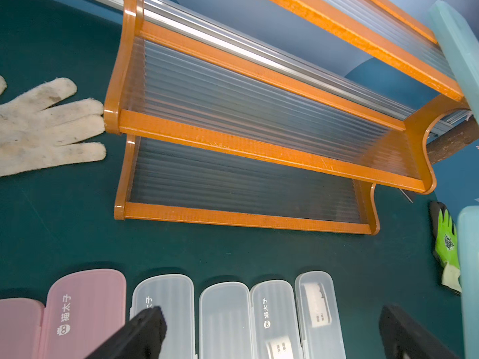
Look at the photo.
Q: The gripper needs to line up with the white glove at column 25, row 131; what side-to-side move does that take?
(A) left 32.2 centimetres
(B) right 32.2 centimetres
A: A
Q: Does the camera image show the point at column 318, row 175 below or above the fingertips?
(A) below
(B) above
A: B
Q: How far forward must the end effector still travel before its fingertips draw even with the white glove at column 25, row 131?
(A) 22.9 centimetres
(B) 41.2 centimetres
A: A
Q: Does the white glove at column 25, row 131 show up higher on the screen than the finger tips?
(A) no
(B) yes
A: B
